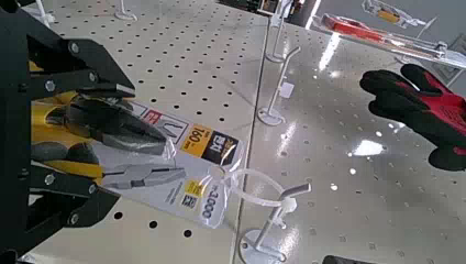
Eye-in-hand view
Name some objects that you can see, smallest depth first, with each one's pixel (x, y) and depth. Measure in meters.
white metal hook: [255, 248]; 0.190 m
red and black glove: [418, 99]; 0.261 m
white metal hook: [269, 116]; 0.317 m
red packaged tool: [337, 24]; 0.365 m
white metal hook: [122, 13]; 0.431 m
white metal hook: [275, 57]; 0.440 m

